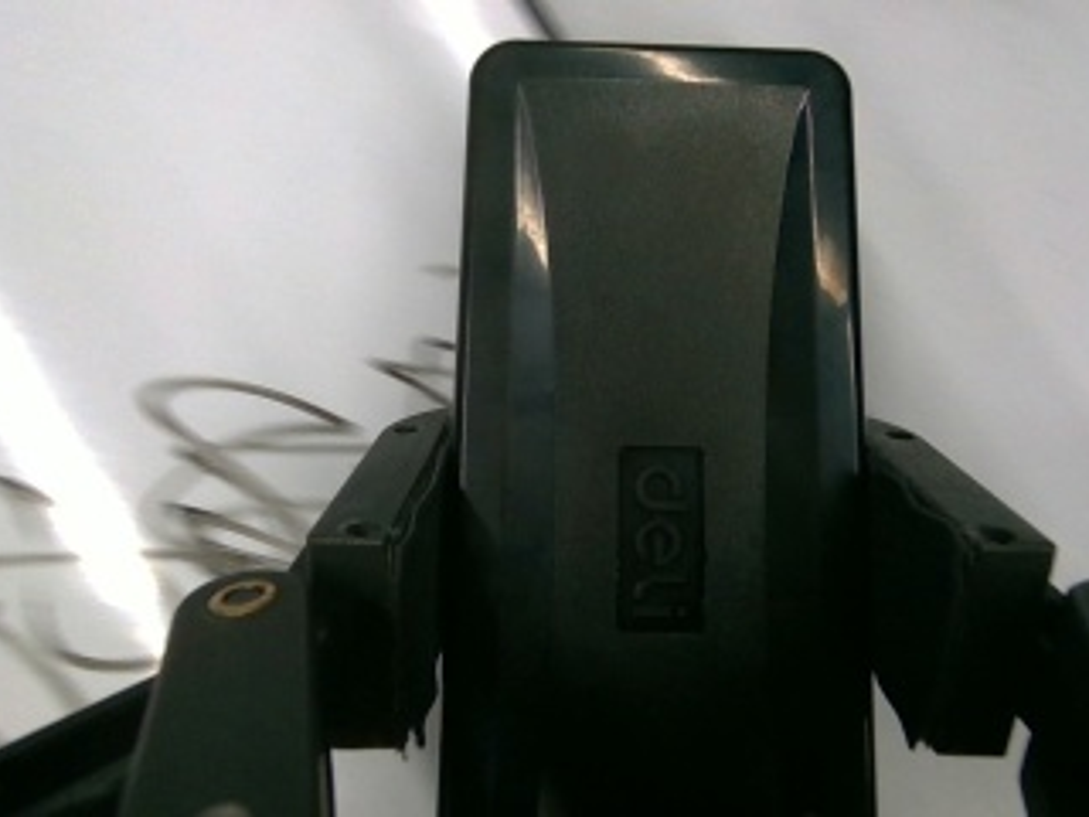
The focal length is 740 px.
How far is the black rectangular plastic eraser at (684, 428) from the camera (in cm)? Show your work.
Real span ~ 4.2 cm
Edge pixels: (457, 428), (859, 428)
Span in the image = 859 - 457 = 402 px
Distance from the camera = focal length * real span / span in the image = 740 * 4.2 / 402 = 7.7 cm
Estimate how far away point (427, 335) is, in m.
0.116
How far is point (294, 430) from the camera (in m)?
0.111
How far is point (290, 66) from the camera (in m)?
0.119
